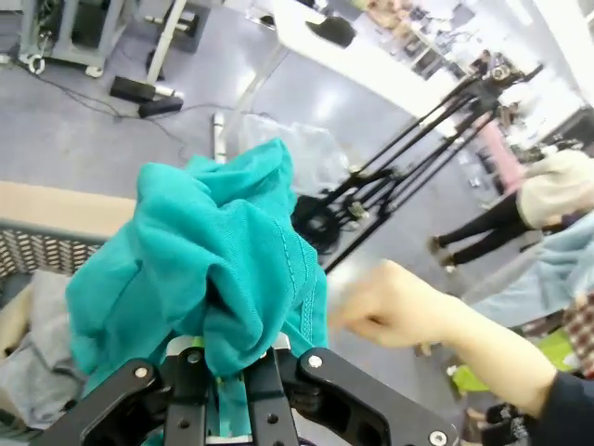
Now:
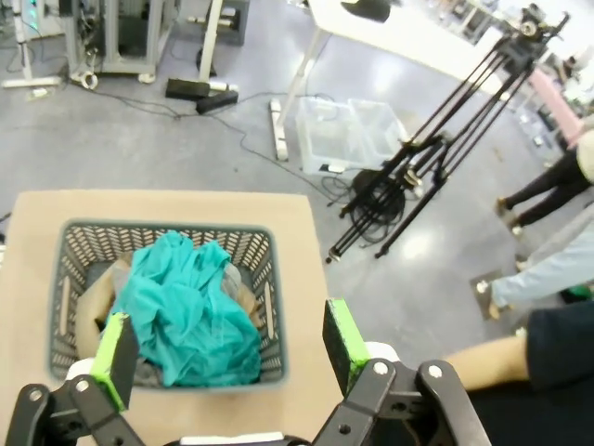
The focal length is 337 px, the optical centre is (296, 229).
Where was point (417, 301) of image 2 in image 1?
[347, 333]
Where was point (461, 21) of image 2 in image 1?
[412, 59]
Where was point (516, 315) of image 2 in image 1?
[448, 353]
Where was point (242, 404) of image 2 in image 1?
out of view
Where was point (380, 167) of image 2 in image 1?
[321, 195]
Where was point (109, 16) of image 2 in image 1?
[70, 0]
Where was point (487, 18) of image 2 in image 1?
[438, 58]
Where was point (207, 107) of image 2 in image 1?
[149, 111]
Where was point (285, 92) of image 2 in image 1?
[230, 106]
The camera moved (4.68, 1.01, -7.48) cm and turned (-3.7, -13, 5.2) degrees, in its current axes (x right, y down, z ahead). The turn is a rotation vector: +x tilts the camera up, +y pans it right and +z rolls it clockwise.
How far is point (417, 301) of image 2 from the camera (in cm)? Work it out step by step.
Same point in image 1: (347, 333)
Lens distortion: too large to triangulate
Estimated depth ≈ 168.0 cm
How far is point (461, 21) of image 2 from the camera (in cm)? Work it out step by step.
Same point in image 1: (412, 59)
Lens distortion: too large to triangulate
Estimated depth ≈ 425.5 cm
